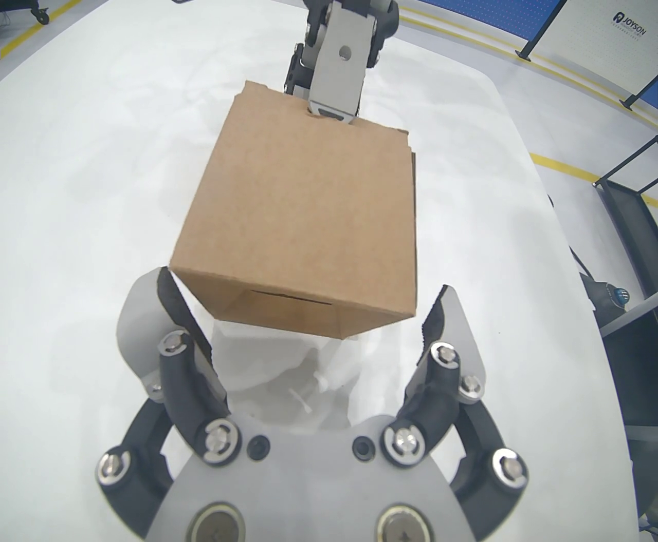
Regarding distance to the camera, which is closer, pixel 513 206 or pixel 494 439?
pixel 494 439

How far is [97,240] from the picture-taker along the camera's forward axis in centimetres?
15.0

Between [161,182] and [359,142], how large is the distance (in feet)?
0.49

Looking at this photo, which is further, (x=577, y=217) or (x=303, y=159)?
(x=577, y=217)

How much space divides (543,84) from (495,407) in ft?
10.16

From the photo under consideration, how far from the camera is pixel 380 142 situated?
4.46 inches

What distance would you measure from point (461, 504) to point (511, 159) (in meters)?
0.38

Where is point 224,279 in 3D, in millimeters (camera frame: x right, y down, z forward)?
(-27, 1, 75)

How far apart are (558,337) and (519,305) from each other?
0.04m

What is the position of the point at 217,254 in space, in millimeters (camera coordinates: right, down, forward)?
(-30, -6, 76)

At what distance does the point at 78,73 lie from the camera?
0.21 meters

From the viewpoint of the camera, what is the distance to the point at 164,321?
0.260 ft

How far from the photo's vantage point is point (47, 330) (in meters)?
0.12

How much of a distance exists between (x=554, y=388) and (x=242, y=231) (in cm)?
24.3

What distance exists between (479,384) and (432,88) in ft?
1.33

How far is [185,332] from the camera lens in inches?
3.08

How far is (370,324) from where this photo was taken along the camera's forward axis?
0.344ft

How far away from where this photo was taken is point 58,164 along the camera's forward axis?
6.51 inches

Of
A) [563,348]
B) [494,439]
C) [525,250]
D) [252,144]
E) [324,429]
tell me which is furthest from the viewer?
[525,250]

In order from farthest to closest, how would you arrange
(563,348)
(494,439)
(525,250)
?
(525,250)
(563,348)
(494,439)

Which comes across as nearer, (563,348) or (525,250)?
(563,348)

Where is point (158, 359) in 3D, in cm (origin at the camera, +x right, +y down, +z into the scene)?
(-4.8, 2.6, 7.5)

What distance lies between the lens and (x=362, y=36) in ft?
0.34
